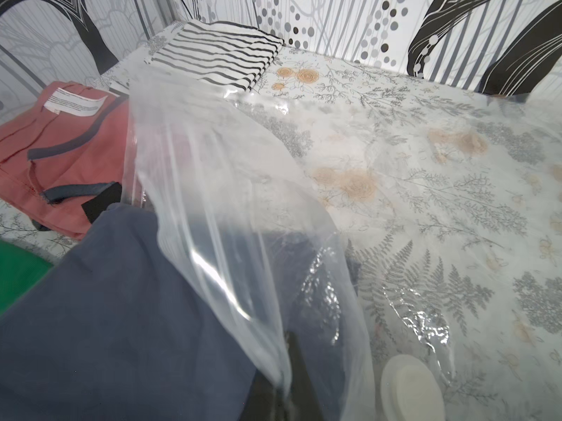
Q: Can you tell if pixel (30,81) is closer to the camera than pixel (333,211)?
[1] No
[2] Yes
A: [1]
Q: Verify: pixel (466,326) has smaller depth from the camera than pixel (424,401).
[1] Yes
[2] No
A: [2]
Q: How far is pixel (511,264) from where the picture was taken?
[1] 6.4 inches
[2] 9.5 inches
A: [2]
Q: How far is pixel (424,401) from pixel (522,344)?
[1] 4.2 inches
[2] 2.0 inches
A: [1]
